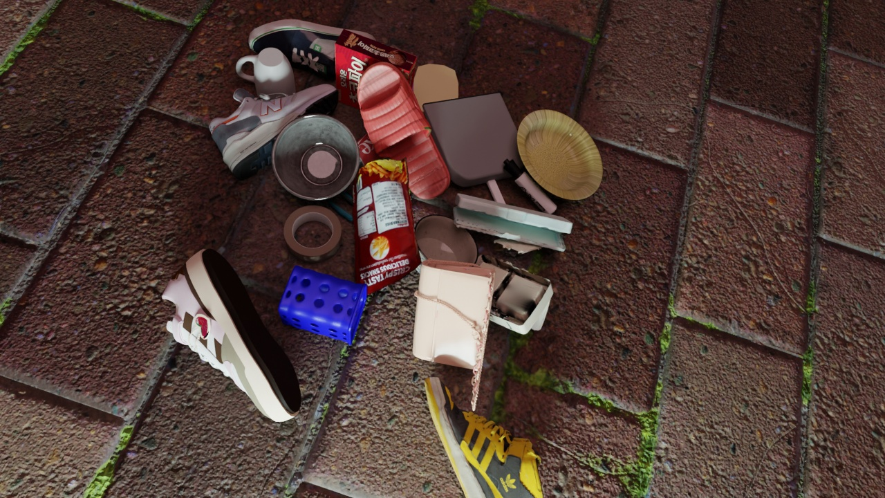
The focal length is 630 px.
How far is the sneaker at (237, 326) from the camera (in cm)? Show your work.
Edges: (188, 258), (287, 420)
Actual size across the line of sight ~ 27.9 cm
Apparent size = sqrt((287 - 188)**2 + (420 - 258)**2) = 190 px
Depth = focal length * actual size / apparent size = 630 * 27.9 / 190 = 92.5 cm
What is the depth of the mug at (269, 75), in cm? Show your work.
Edges: (236, 72), (293, 72)
Actual size across the line of sight ~ 10.3 cm
Apparent size = 293 - 236 = 57 px
Depth = focal length * actual size / apparent size = 630 * 10.3 / 57 = 113.8 cm
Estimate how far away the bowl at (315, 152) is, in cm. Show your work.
Edges: (271, 158), (360, 158)
Actual size across the line of sight ~ 15.1 cm
Apparent size = 360 - 271 = 89 px
Depth = focal length * actual size / apparent size = 630 * 15.1 / 89 = 106.9 cm
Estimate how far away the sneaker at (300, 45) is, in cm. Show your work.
Edges: (248, 36), (334, 54)
Actual size across the line of sight ~ 16.3 cm
Apparent size = sqrt((334 - 248)**2 + (54 - 36)**2) = 88 px
Depth = focal length * actual size / apparent size = 630 * 16.3 / 88 = 116.7 cm
